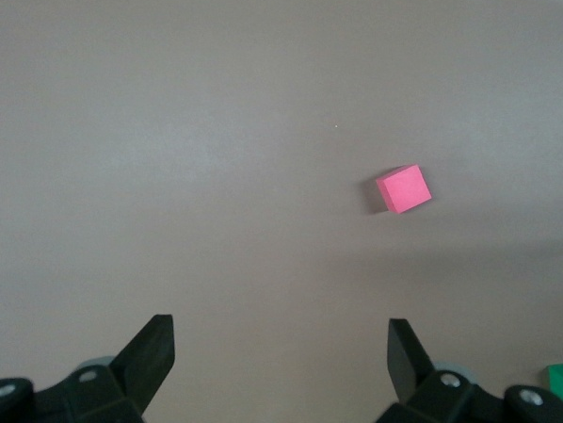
Along the approach direction, how far is the pink cube at <404, 188> past the fingertips? Spell it out.
Sixteen inches
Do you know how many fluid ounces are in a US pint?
16 US fluid ounces.
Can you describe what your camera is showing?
A pink cube sits on a plain greyish surface, with two black gripper fingers at the bottom and part of a green object at the right edge.
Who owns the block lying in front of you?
I can't tell from the photo.
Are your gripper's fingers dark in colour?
Yes, they're black.
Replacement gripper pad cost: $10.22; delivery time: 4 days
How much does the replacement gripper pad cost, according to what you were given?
The replacement gripper pad costs $10.22.
